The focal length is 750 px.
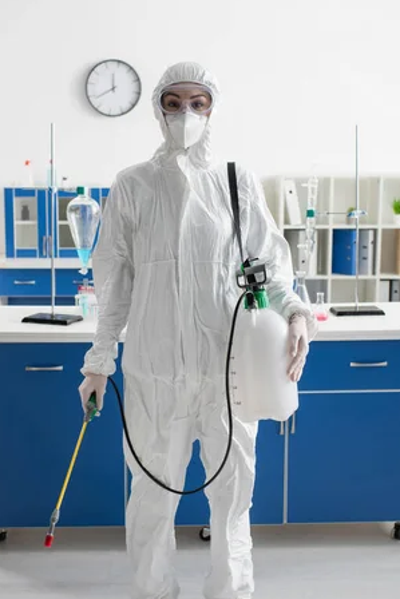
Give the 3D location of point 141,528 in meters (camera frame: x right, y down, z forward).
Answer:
(-0.15, 0.60, 1.96)

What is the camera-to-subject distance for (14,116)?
467 centimetres

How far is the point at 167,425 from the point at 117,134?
3.20m

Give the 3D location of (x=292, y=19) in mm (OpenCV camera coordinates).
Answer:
(579, -1759, 4717)

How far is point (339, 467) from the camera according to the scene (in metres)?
2.47

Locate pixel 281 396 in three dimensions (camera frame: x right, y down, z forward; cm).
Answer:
(20, 23, 181)

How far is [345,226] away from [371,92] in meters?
0.97

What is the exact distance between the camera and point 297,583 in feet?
7.52

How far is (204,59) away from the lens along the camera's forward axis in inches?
185

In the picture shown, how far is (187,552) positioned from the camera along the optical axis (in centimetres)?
248

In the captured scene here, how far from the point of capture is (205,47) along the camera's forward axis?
469 centimetres

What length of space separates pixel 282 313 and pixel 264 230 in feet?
0.71

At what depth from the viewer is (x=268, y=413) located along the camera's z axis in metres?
1.82

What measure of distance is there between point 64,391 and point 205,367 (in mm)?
730

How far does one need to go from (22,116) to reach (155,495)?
336 centimetres

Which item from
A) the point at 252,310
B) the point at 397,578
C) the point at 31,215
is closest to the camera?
the point at 252,310

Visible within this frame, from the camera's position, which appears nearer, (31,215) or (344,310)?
(344,310)

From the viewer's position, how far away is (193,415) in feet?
6.22

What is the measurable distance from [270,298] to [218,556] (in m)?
0.69

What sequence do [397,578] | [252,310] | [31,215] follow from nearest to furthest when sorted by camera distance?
1. [252,310]
2. [397,578]
3. [31,215]

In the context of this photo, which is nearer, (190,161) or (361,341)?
(190,161)

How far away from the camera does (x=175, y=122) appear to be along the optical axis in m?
1.84
